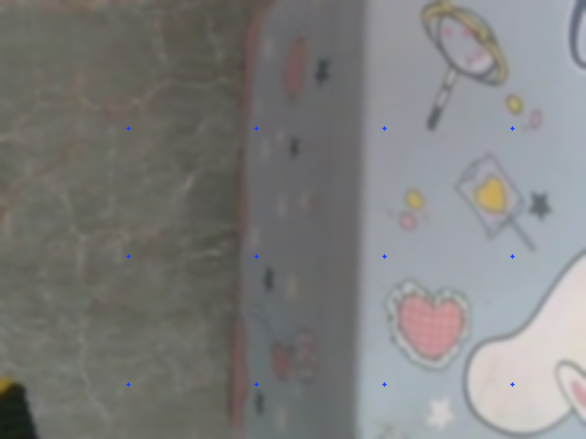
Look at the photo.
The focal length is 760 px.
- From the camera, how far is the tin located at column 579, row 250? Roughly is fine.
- roughly 16 centimetres
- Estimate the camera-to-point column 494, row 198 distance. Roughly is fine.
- roughly 15 centimetres
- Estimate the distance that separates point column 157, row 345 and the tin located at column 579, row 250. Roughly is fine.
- roughly 11 centimetres
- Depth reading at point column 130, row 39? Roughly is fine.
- roughly 20 centimetres
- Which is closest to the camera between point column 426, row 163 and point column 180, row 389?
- point column 426, row 163
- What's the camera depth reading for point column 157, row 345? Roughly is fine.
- roughly 20 centimetres
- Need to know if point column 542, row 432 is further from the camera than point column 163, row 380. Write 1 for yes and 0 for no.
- 0
